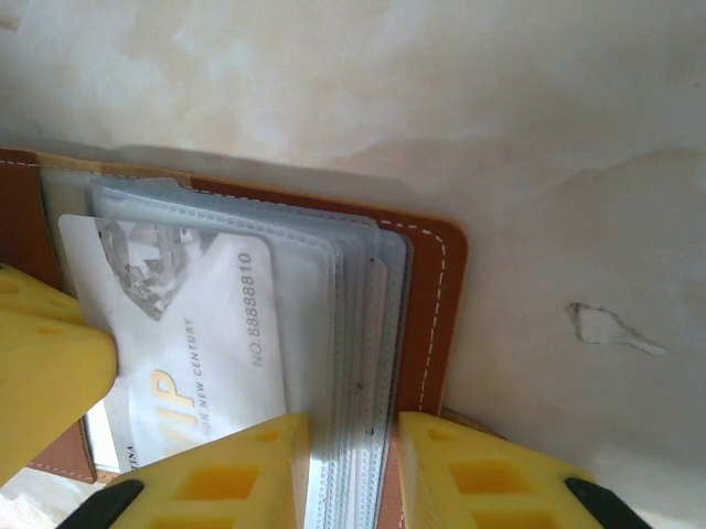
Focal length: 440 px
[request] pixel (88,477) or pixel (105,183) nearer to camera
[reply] pixel (105,183)
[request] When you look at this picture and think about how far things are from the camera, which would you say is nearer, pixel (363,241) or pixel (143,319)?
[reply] pixel (363,241)
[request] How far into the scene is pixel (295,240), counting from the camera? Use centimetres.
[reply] 7.6 centimeters
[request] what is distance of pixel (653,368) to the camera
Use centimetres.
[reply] 7.4 centimeters
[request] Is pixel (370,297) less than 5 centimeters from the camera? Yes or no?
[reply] no
